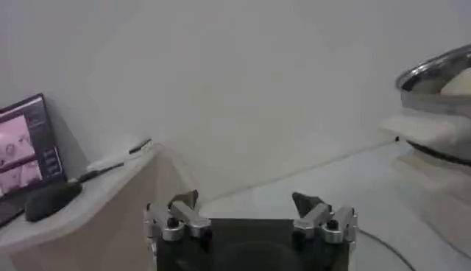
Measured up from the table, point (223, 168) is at 7.9 cm.
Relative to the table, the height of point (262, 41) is 35.3 cm.
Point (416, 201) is 0.0 cm above the table.
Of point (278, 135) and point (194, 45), point (278, 135) is lower.
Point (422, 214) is 0.0 cm above the table.
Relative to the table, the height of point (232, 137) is 15.5 cm.
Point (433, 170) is 13.4 cm above the table.
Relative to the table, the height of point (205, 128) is 20.6 cm.
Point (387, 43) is 24.2 cm above the table.
